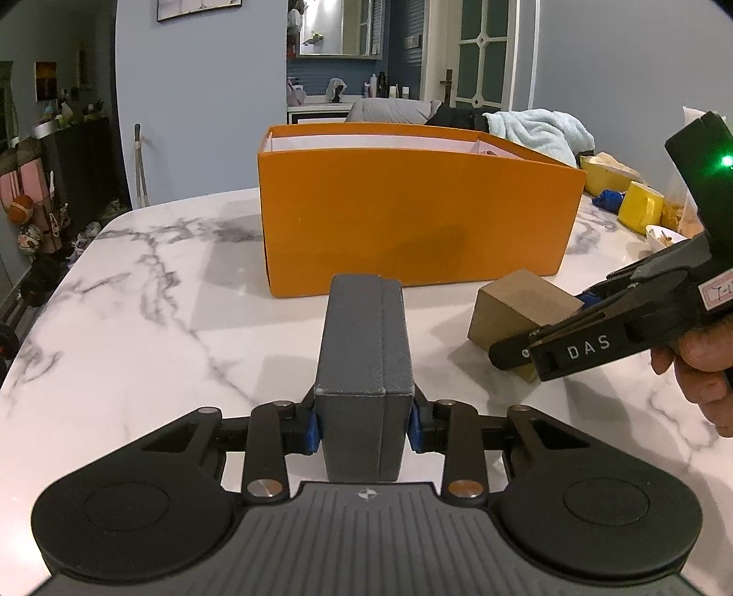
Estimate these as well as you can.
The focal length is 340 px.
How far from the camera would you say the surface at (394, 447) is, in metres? approximately 0.118 m
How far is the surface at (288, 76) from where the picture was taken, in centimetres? approximately 185.3 cm
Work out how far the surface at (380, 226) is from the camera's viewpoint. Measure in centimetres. approximately 25.2 cm
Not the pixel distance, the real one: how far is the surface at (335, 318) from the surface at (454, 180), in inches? approximately 6.6 in
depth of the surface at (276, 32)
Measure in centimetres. approximately 127.5 cm
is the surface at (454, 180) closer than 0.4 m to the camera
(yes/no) yes
